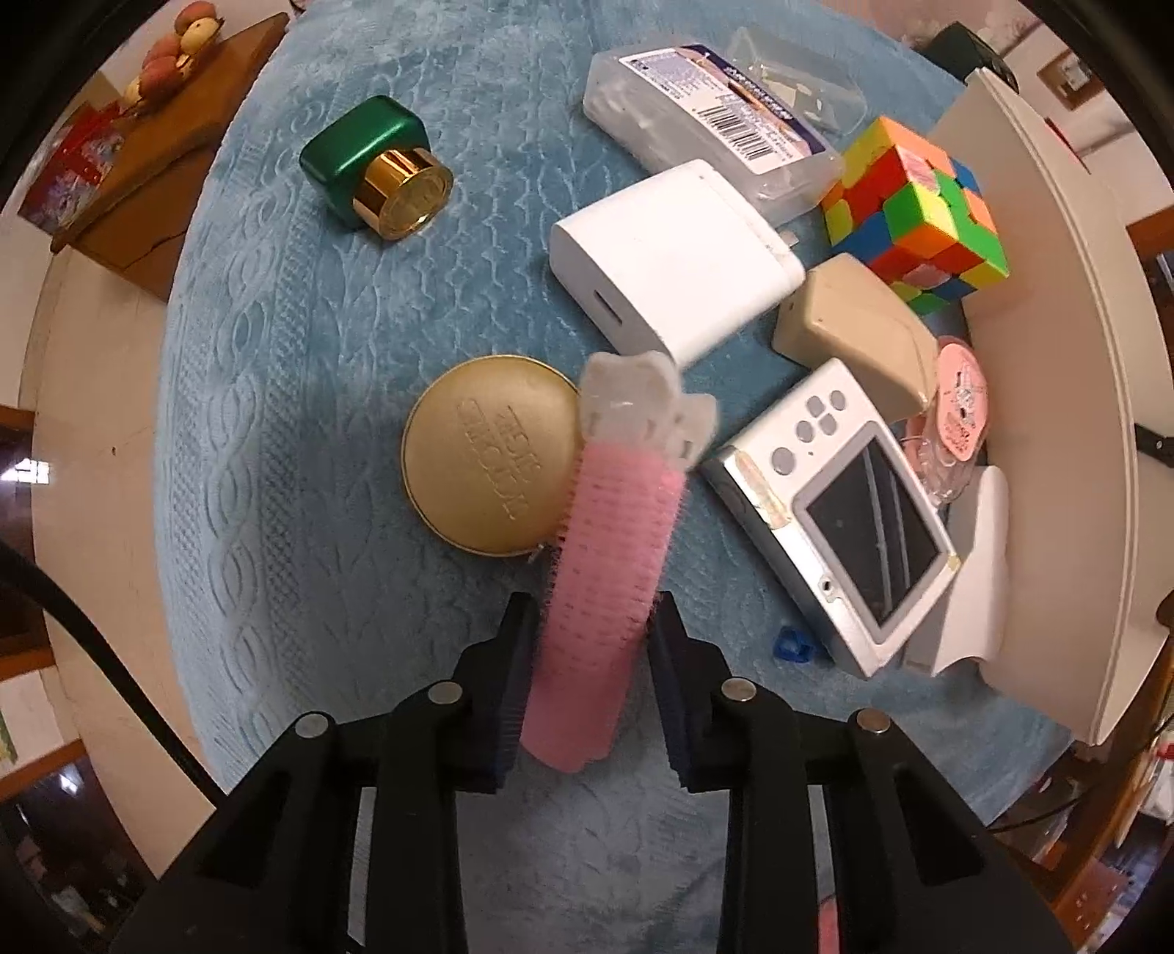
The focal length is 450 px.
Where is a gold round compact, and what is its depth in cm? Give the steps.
Position in the image: (489, 454)
Edges: (471, 553), (507, 354)
Size in the image = √((507 − 471)² + (553 − 354)²) = 202 px
True size ≈ 5.0 cm
Distance = focal length × true size ÷ size in the image = 450 × 5.0 ÷ 202 = 11.1 cm
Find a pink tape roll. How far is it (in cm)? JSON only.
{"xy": [959, 406], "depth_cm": 12.6}
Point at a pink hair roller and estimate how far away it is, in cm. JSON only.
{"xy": [613, 566], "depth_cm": 10.3}
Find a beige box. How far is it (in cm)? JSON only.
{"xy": [854, 335], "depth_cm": 11.3}
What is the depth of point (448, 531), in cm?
10.6
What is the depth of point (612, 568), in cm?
10.3
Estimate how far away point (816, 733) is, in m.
0.069
